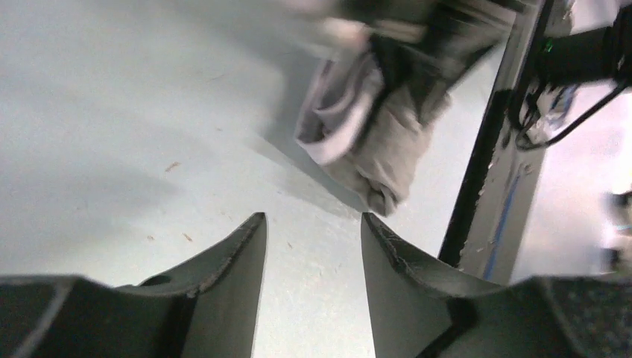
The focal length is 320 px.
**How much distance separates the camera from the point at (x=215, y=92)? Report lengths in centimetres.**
Estimated at 16.9 cm.

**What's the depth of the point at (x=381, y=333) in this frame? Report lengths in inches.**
Maybe 4.1 in.

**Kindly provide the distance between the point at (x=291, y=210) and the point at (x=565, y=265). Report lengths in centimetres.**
Approximately 53.6 cm.

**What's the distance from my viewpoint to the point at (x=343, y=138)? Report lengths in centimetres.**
Close to 19.0 cm.

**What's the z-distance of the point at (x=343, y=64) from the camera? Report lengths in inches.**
Estimated at 7.5 in.

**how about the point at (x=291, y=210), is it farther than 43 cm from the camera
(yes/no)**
no

